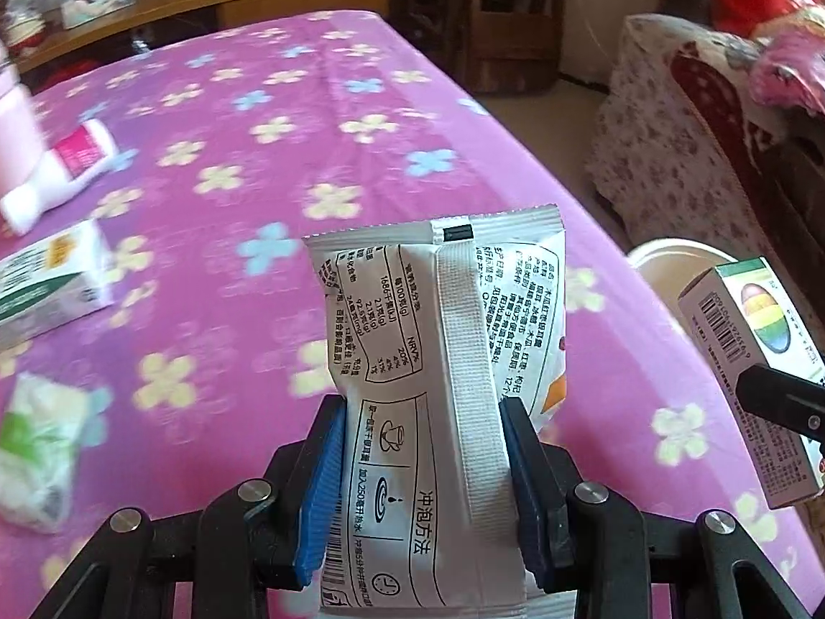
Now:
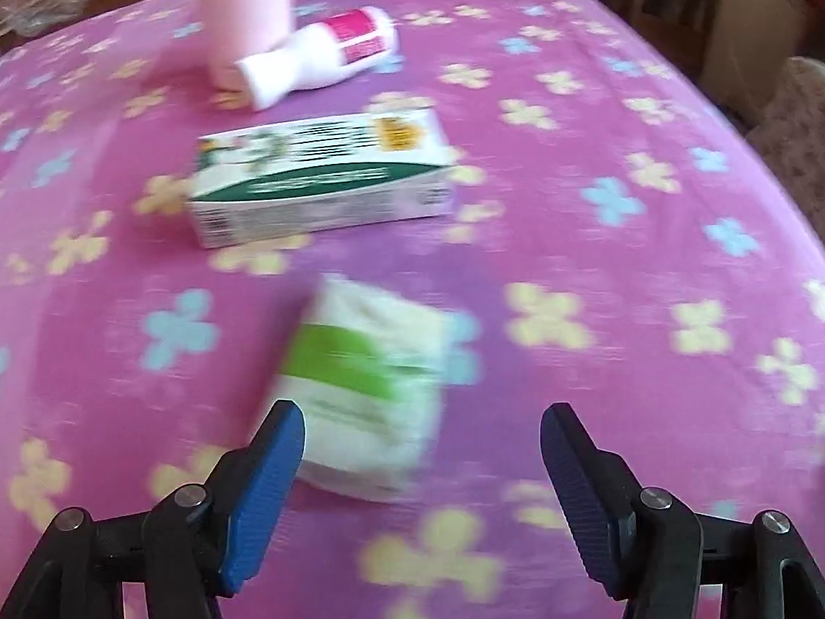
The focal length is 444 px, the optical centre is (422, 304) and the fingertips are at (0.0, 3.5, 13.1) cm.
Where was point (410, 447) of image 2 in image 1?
[41, 493]
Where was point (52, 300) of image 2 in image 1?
out of view
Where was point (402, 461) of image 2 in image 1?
[38, 502]
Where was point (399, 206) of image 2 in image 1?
[70, 308]
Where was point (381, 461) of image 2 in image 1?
[29, 503]
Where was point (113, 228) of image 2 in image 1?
out of view
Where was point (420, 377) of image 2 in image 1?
[56, 443]
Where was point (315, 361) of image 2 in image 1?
[6, 438]
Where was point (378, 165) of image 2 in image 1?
[42, 284]
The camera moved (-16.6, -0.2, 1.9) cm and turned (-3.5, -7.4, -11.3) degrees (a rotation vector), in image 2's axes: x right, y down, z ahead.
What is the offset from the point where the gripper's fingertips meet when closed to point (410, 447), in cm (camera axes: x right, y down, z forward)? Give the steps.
Match in image 1: (41, 493)
Lens distortion: too large to triangulate
Depth ~ 14.0 cm
Right of the camera ~ -0.4 cm
Down from the camera ~ 4.7 cm
Offset = (right, down, depth) - fingertips = (-0.4, 4.7, 14.0) - (0.0, 3.5, 13.1) = (-0.4, 1.2, 0.9) cm
Between the fingers? maybe
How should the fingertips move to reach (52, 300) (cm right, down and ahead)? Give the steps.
Match in image 1: out of view, so can't triangulate
Depth ~ 17.5 cm
Right of the camera ~ -19.7 cm
Down from the camera ~ -0.2 cm
Offset = (right, down, depth) - fingertips = (-19.7, -0.2, 17.5) - (0.0, 3.5, 13.1) = (-19.7, -3.7, 4.4) cm
Between the fingers? no
